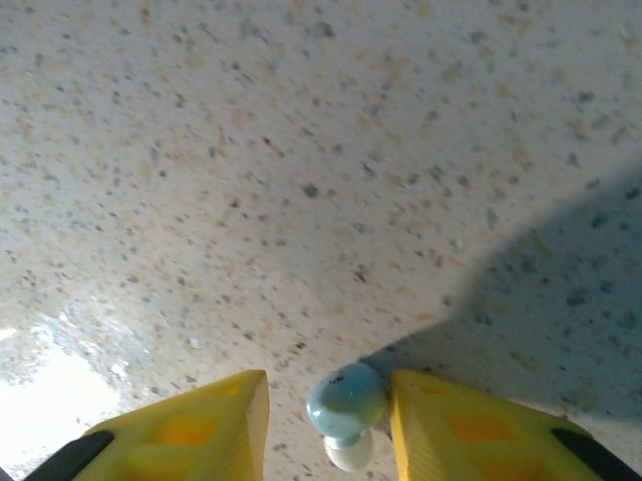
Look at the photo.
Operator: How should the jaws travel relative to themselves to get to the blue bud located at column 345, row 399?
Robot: 4 mm right, 1 mm down and 2 mm back in the hand's frame.
